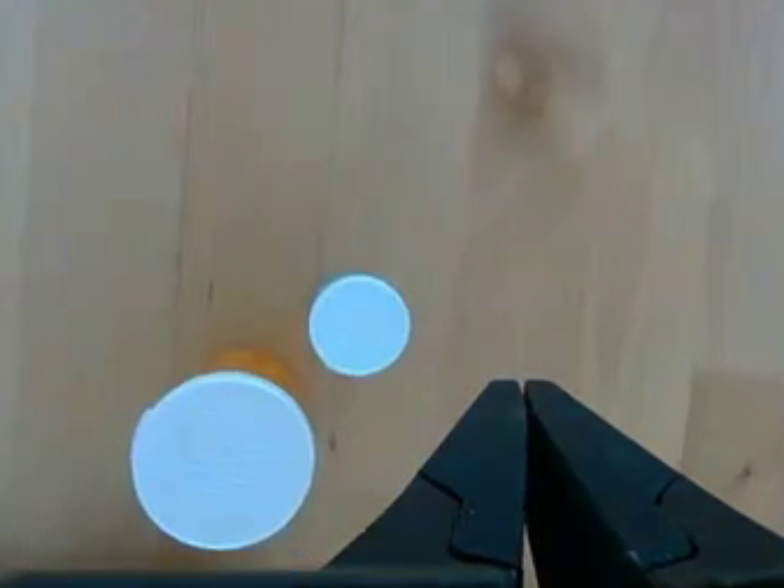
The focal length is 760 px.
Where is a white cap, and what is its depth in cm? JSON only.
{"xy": [219, 447], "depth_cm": 19.1}
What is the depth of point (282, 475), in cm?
19.4
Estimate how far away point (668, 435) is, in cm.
28.8
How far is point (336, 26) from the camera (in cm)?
24.9
